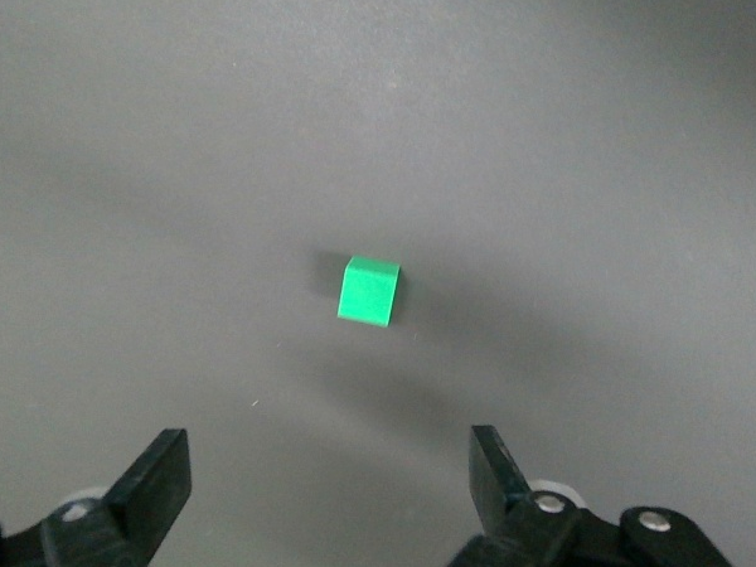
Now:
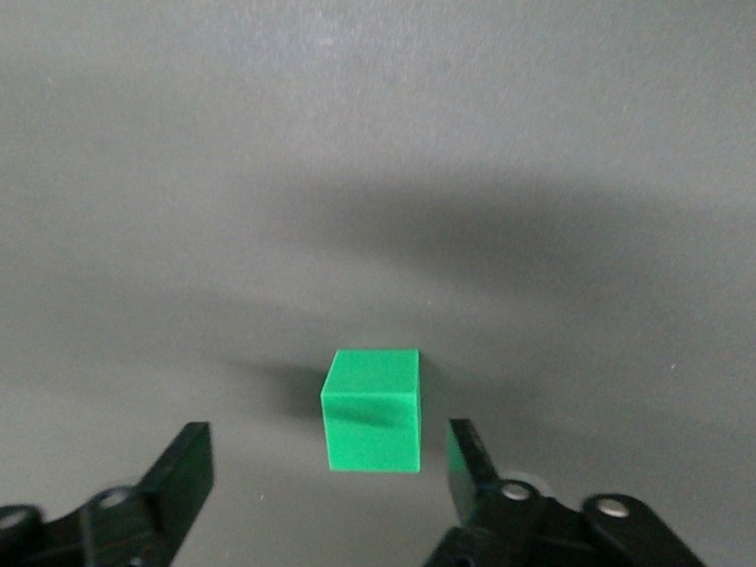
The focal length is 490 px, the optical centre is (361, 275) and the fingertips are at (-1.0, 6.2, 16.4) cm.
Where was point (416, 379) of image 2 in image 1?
[396, 276]
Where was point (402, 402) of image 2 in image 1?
[387, 282]
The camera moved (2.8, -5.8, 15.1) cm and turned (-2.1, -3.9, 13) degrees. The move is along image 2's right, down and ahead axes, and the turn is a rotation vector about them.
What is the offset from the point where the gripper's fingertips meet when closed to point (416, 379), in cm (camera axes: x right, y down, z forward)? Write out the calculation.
Same point in image 1: (396, 276)
Lens distortion: small
Without the rotation = (396, 276) rotated by (2.1, 3.9, -13) degrees = (427, 246)
Disparity in y = 246 − 379 = -133 px
Pixels from centre = 246 − 275 = -29 px
Depth = (focal length × move down − pixels from centre × move ahead) ÷ disparity = (490 × (-5.8) − (-29) × 15.1) ÷ (-133) = (-2842 − (-437.9)) ÷ (-133) = -2404.1 ÷ (-133) = 18.1 cm
Right of the camera = (x − centre x) × depth ÷ focal length = (416 − 361) × 18.1 ÷ 490 = 2.0 cm
Down from the camera = (y − centre y) × depth ÷ focal length = (379 − 275) × 18.1 ÷ 490 = 3.8 cm
From the fingertips = (right, down, depth) − fingertips = (2.0, 3.8, 18.1) − (-1.0, 6.2, 16.4) = (3.0, -2.4, 1.7) cm
Between the fingers? no
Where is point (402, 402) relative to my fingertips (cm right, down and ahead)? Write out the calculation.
Same point in image 1: (387, 282)
Lens distortion: small
Without the rotation = (387, 282) rotated by (2.1, 3.9, -13) degrees = (419, 254)
Disparity in y = 254 − 402 = -148 px
Pixels from centre = 254 − 275 = -21 px
Depth = (focal length × move down − pixels from centre × move ahead) ÷ disparity = (490 × (-5.8) − (-21) × 15.1) ÷ (-148) = (-2842 − (-317.1)) ÷ (-148) = -2524.9 ÷ (-148) = 17.1 cm
Right of the camera = (x − centre x) × depth ÷ focal length = (402 − 361) × 17.1 ÷ 490 = 1.4 cm
Down from the camera = (y − centre y) × depth ÷ focal length = (402 − 275) × 17.1 ÷ 490 = 4.4 cm
From the fingertips = (right, down, depth) − fingertips = (1.4, 4.4, 17.1) − (-1.0, 6.2, 16.4) = (2.4, -1.8, 0.7) cm
Between the fingers? maybe
